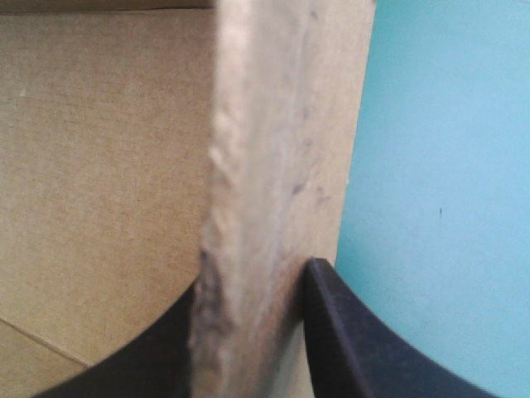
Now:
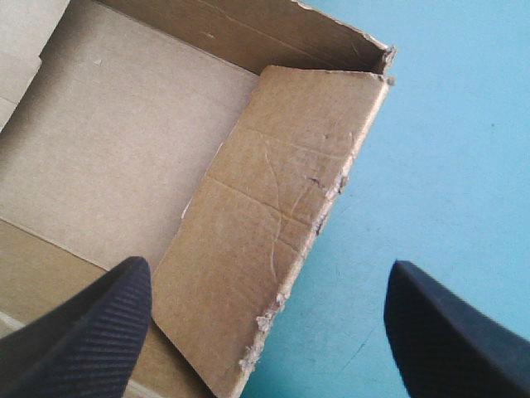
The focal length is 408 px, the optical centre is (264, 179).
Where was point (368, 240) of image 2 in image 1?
hidden
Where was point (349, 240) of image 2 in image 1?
hidden
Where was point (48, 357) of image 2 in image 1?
on the gripper
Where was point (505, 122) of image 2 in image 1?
[455, 200]
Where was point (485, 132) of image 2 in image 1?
[436, 209]
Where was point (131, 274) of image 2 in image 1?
on the gripper
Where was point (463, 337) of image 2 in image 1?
on the gripper
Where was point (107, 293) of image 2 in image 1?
on the gripper
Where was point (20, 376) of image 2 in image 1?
on the gripper
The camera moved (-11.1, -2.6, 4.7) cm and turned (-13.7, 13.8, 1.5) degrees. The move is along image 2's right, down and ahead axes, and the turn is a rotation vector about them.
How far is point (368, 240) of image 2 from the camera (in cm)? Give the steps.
Match in image 1: hidden, so can't triangulate
Estimated depth ≈ 30.7 cm
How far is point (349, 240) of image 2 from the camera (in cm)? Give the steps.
Match in image 1: hidden, so can't triangulate
Estimated depth ≈ 30.7 cm
